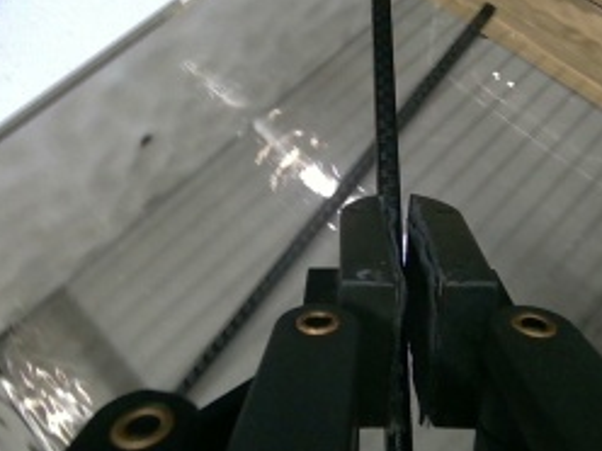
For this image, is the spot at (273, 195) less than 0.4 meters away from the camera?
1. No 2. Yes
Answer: 2.
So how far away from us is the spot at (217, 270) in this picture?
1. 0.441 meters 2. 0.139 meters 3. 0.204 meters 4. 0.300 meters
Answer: 3.
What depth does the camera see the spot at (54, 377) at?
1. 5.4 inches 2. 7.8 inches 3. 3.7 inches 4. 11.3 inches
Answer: 2.
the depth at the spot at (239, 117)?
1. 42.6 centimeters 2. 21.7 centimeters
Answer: 2.
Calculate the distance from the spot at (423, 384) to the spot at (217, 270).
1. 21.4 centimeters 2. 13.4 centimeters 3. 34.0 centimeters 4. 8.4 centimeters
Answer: 2.
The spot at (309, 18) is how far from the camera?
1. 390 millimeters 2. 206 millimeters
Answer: 2.
